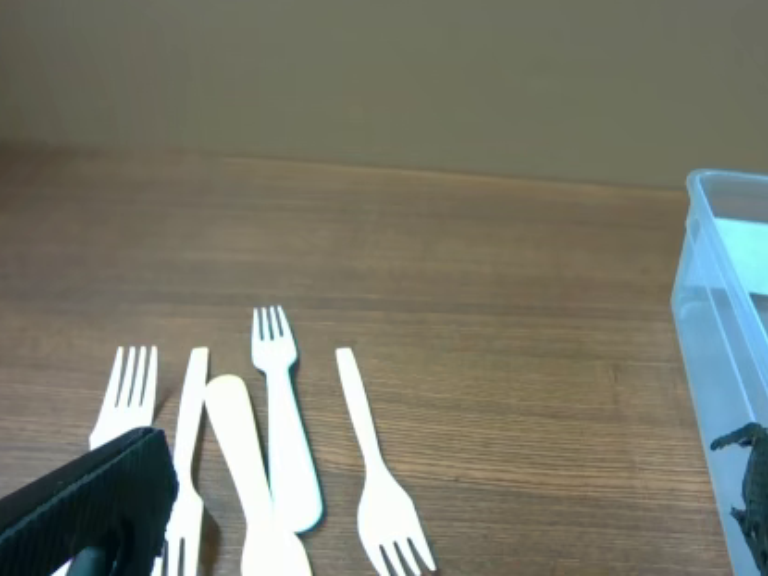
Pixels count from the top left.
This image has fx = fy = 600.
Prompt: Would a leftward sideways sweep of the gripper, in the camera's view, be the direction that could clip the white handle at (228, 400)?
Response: yes

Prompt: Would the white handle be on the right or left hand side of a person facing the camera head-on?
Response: right

